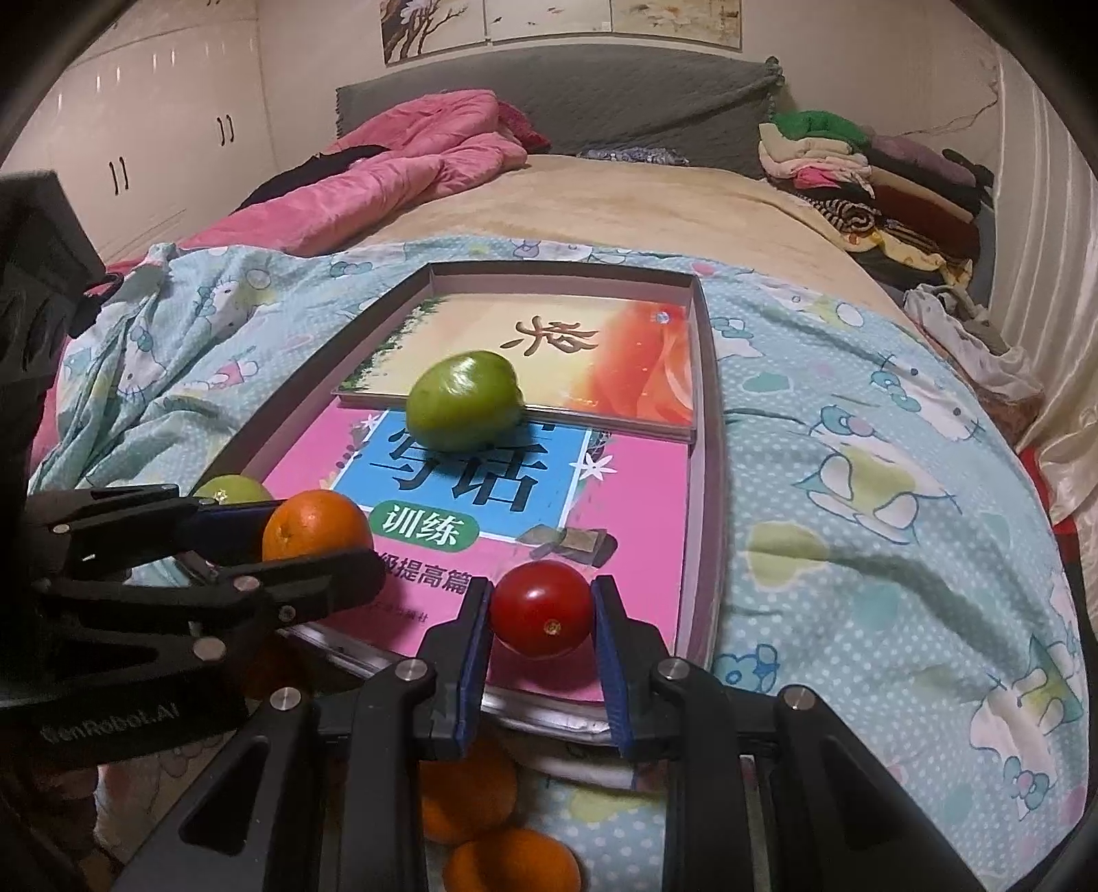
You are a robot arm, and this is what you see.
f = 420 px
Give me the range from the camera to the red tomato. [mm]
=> 101 millimeters
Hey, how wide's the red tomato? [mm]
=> 27 millimeters
